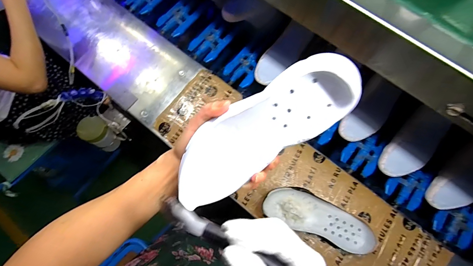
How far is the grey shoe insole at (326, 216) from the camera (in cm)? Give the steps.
Edge pixels: (267, 194), (375, 247)
Real size ~ 28.3 cm
Apparent size = sqrt((375 - 267)**2 + (247 - 194)**2) = 120 px
Focal length ~ 250 px
Distance from the camera = focal length * real size / apparent size = 250 * 28.3 / 120 = 59.0 cm
